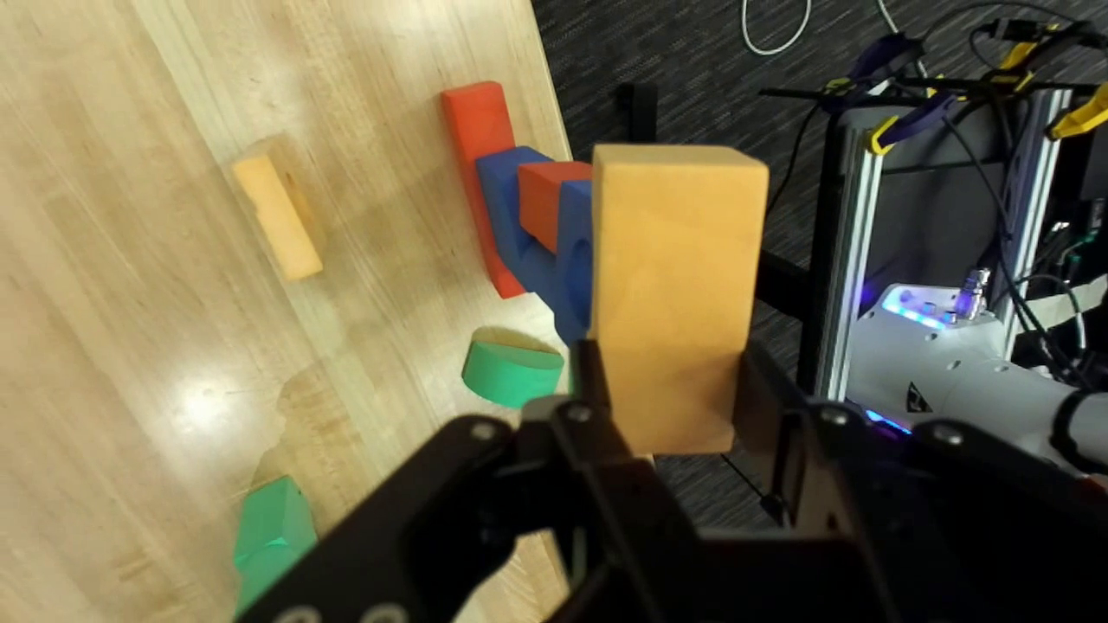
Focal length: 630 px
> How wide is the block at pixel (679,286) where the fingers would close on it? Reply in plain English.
It's about 42 millimetres across.
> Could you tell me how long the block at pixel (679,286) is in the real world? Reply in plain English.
That's around 85 millimetres.
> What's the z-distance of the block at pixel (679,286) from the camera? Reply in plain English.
162 millimetres or so.
